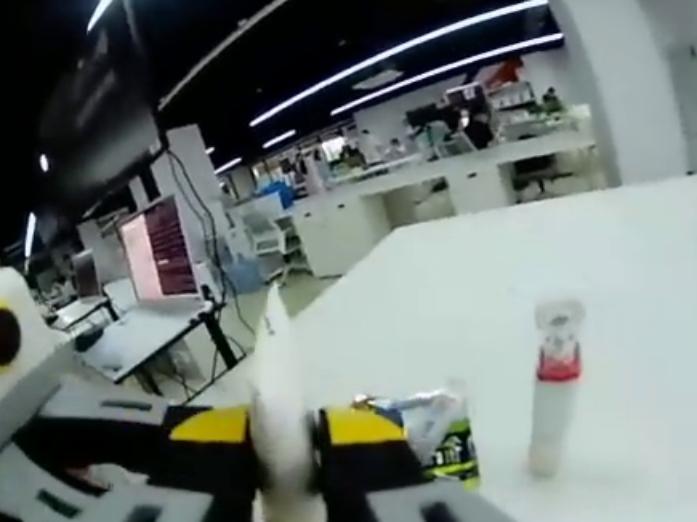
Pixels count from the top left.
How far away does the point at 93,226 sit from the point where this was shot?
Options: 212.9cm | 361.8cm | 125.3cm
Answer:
361.8cm
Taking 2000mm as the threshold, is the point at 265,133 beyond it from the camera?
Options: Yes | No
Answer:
Yes
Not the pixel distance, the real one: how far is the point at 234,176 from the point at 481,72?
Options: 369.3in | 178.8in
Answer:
178.8in
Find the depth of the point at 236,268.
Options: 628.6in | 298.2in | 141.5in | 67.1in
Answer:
141.5in
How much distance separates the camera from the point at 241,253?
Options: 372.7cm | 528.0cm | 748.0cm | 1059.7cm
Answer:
372.7cm
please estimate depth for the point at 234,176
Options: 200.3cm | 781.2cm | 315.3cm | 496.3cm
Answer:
496.3cm
